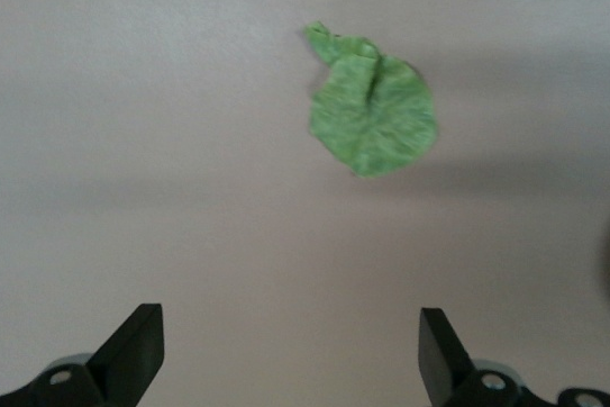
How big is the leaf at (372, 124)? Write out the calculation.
True size ~ 12.1 cm
Edge pixels: (368, 41), (376, 176)
Size in pixels = sqrt((376 - 368)**2 + (176 - 41)**2) = 135 px
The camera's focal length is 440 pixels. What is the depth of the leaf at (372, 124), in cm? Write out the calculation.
Depth = focal length * true size / size in pixels = 440 * 12.1 / 135 = 39.4 cm
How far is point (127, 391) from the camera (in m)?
0.12
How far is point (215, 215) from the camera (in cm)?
42.9
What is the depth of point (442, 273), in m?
0.42
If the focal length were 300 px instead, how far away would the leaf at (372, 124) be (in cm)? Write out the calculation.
Depth = focal length * true size / size in pixels = 300 * 12.1 / 135 = 26.9 cm
